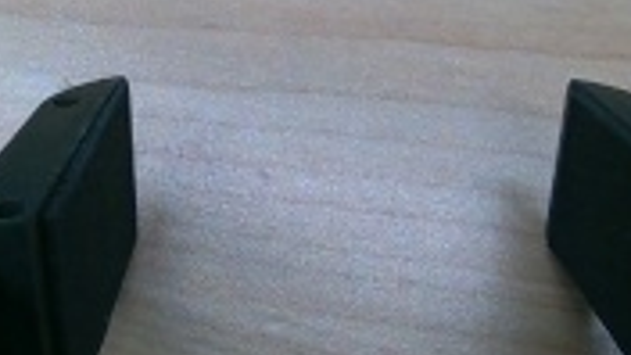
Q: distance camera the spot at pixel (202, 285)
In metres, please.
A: I'd say 0.109 metres.
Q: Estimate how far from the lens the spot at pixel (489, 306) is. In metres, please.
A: About 0.110 metres from the camera.
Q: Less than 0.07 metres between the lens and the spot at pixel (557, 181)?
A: nope
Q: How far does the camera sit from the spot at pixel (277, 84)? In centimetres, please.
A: Somewhere near 12.2 centimetres.
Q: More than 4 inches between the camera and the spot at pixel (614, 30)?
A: yep
